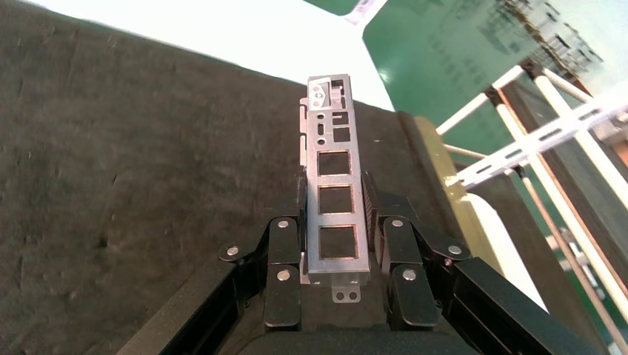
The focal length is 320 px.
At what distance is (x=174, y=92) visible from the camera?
0.754 feet

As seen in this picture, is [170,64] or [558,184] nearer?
[170,64]

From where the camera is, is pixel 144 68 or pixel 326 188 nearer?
pixel 326 188

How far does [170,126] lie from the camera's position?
0.214 meters

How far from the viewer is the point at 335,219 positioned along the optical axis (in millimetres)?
148

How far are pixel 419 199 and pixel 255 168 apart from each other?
0.572 ft

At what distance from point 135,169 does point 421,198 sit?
252 mm

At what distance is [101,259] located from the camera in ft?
0.506

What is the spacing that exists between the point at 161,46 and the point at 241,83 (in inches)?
2.56

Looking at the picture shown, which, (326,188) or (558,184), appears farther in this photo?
(558,184)

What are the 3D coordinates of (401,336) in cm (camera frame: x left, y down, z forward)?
(-1.9, 3.4, 6.9)

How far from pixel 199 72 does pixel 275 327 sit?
22.8cm

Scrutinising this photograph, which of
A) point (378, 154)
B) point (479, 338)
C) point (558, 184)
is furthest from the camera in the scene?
point (558, 184)

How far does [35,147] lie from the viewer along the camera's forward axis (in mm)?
164

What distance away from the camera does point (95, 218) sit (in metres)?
0.162

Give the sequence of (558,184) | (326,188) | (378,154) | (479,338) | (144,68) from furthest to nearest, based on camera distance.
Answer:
1. (558,184)
2. (378,154)
3. (144,68)
4. (326,188)
5. (479,338)

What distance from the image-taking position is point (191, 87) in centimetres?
24.1

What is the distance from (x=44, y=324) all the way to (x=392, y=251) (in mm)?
145

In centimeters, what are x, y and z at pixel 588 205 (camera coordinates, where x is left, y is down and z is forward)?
(-64.2, 5.6, 74.9)

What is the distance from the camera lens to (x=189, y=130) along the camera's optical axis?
0.221 meters

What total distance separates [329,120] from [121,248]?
126 millimetres

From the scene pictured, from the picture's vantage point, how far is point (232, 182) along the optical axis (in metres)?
0.218

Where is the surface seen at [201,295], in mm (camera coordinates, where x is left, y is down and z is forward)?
(31, 32, 89)
